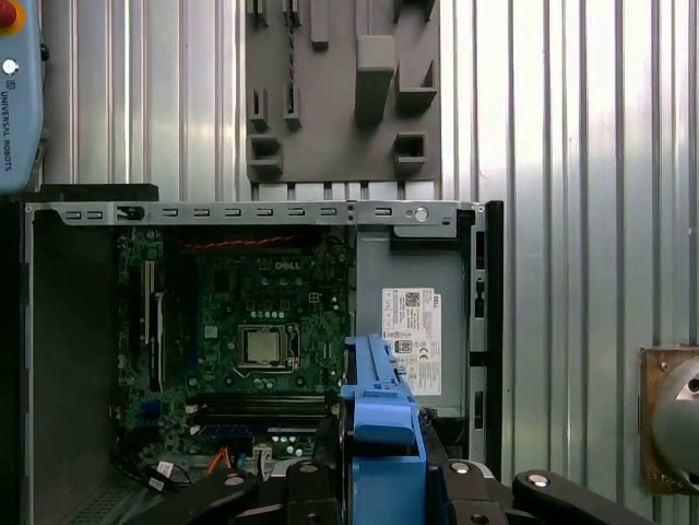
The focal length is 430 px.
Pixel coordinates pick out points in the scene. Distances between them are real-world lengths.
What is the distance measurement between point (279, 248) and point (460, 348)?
148 millimetres

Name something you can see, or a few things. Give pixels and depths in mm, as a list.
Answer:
- power supply (411, 328): 311 mm

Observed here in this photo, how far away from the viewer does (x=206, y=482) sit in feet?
0.337

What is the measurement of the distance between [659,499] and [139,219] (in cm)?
58.9

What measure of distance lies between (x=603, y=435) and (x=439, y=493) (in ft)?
1.505

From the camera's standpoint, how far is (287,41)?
46.1cm

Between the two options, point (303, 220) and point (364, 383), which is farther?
point (303, 220)

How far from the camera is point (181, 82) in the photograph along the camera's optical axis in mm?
468

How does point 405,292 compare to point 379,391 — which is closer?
point 379,391

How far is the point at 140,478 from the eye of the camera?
1.290ft

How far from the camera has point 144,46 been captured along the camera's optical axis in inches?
18.46

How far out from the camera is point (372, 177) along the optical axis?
463mm

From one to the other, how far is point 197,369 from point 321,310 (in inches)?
5.70

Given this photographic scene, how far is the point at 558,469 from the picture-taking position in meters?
0.470

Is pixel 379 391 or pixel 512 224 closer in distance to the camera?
pixel 379 391

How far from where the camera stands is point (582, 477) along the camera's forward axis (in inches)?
18.51

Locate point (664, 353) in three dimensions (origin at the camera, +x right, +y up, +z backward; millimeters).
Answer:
(337, -92, -457)

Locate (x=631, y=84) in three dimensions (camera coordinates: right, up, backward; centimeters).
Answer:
(30.8, 19.9, -46.6)
